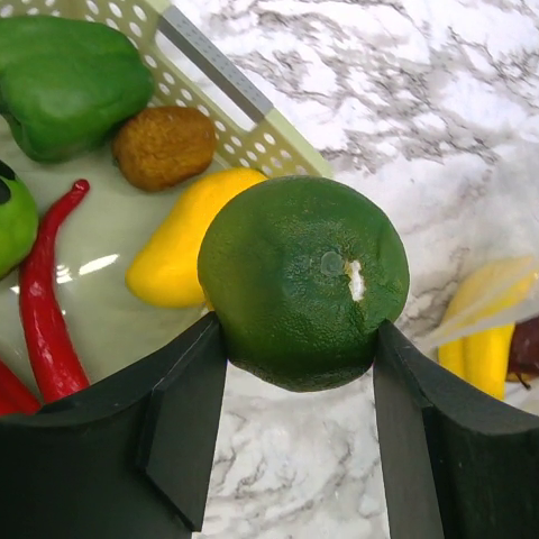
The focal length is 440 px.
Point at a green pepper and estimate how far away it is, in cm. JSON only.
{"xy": [55, 79], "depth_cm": 22.8}
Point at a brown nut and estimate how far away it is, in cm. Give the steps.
Position in the image: (164, 146)
Endpoints: (119, 166), (212, 122)
Span in pixels = sqrt((212 - 119)**2 + (166 - 122)**2) = 103 px
Actual span ~ 6.7 cm
Distance from the camera = focal length * actual span / span in pixels = 440 * 6.7 / 103 = 28.6 cm
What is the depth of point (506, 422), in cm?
6.5
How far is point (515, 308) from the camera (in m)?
0.365
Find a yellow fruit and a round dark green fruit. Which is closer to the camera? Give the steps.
Yellow fruit: pixel (179, 241), depth ~ 27.5 cm
Round dark green fruit: pixel (302, 281), depth ~ 12.7 cm
Comparison: 12.7 < 27.5
Closer to the camera: round dark green fruit
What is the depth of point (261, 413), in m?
0.346
